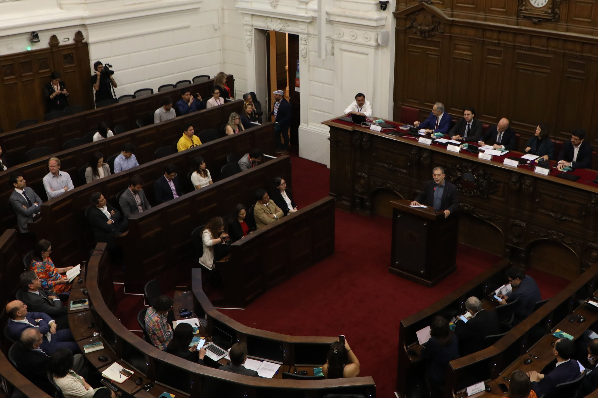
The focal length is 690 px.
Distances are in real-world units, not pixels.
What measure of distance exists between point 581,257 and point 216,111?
6.54m

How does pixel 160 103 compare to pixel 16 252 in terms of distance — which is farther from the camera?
pixel 160 103

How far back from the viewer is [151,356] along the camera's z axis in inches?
234

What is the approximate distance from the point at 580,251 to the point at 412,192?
99.1 inches

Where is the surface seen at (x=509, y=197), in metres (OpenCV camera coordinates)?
(2.78, -0.02, 9.07)

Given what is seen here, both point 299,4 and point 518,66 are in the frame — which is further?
point 299,4

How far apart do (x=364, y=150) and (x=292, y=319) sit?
3338mm

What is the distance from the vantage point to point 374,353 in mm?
7582

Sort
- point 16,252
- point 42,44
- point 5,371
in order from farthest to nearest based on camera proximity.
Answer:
point 42,44, point 16,252, point 5,371

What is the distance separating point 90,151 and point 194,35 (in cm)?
467

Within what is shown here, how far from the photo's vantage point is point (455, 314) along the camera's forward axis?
7084 mm

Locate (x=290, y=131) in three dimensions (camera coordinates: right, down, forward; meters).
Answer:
(-0.16, -1.33, 13.64)

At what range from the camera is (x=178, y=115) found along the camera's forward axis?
12371 mm

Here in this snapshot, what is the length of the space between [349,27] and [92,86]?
482 centimetres

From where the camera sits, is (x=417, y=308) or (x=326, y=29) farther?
(x=326, y=29)

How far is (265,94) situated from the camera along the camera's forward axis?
1440cm

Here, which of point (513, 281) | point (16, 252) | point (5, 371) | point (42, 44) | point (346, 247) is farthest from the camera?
point (42, 44)

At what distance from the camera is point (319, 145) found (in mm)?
12930

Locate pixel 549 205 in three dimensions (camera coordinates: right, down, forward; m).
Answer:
(3.19, 0.08, 8.69)

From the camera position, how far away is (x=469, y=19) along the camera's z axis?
10.5 m

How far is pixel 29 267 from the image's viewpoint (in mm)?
7678

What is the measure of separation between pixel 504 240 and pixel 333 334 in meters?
2.92

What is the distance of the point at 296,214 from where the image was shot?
8958 mm
